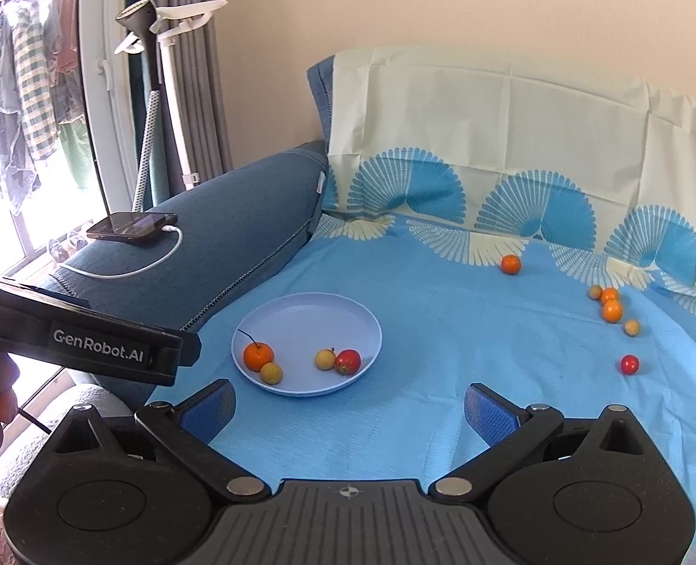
The point at (353, 371) sits 418mm from the camera.
The depth of the point at (627, 437) is 64mm.
For the point at (334, 173) versus the point at (420, 468), closer to the camera is the point at (420, 468).
The distance of the point at (420, 468) from the point at (627, 437) is about 289mm.
From the lens, the point at (237, 173) is about 672mm away.
The straight-line distance between the point at (317, 139) and the point at (237, 173) is 420mm.
